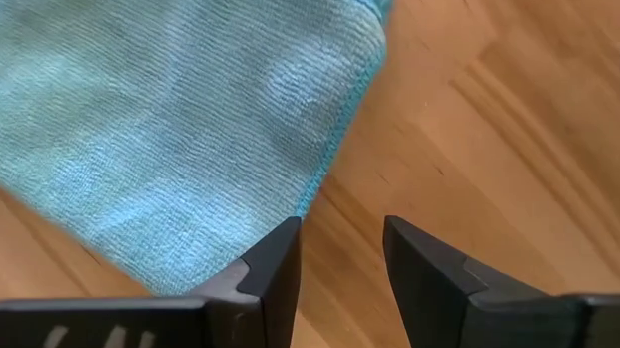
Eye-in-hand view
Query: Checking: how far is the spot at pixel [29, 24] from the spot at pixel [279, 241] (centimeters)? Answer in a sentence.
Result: The segment joining the spot at pixel [29, 24] and the spot at pixel [279, 241] has a length of 15.4 centimeters.
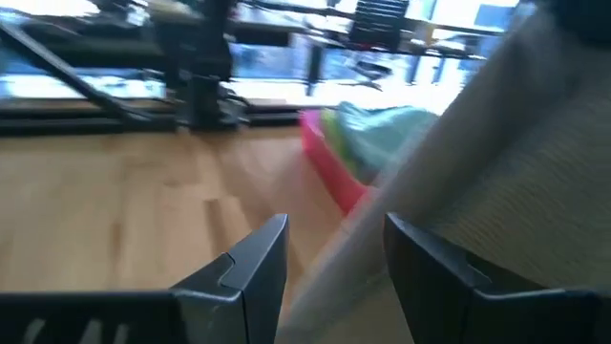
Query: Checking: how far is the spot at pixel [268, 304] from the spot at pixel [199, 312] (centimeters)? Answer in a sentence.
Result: The segment joining the spot at pixel [268, 304] and the spot at pixel [199, 312] has a length of 4.0 centimeters.
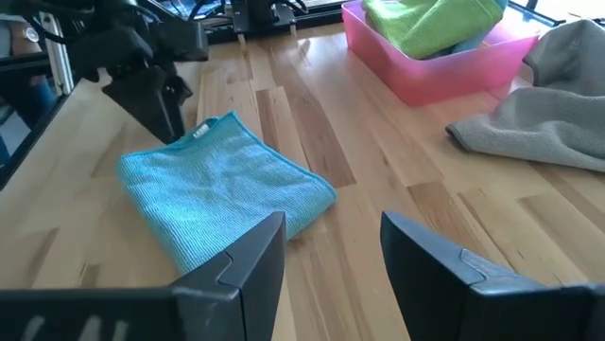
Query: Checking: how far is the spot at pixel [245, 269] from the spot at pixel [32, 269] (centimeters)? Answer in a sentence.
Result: The segment joining the spot at pixel [245, 269] and the spot at pixel [32, 269] has a length of 30.7 centimeters.
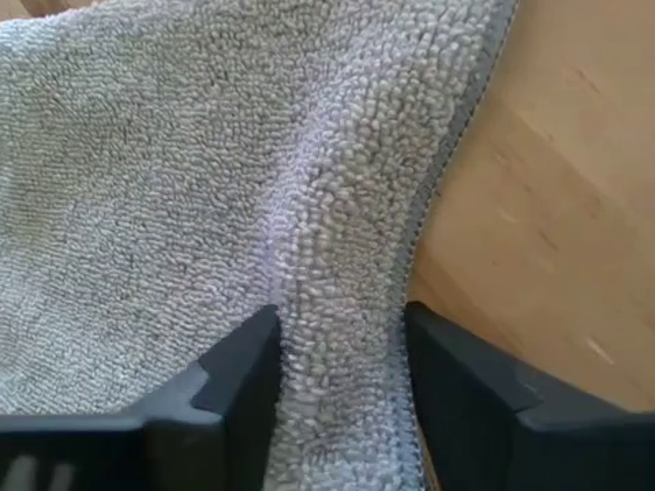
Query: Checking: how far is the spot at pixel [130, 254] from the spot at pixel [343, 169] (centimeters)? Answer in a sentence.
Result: The segment joining the spot at pixel [130, 254] and the spot at pixel [343, 169] has a length of 6.7 centimeters.
